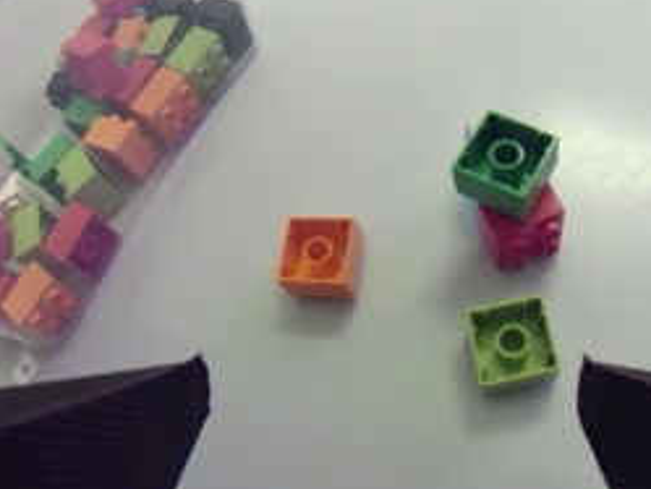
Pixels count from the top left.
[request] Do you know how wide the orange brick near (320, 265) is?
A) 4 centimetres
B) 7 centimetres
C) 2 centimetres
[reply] A
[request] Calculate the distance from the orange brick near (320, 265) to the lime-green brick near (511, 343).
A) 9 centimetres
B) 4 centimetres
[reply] A
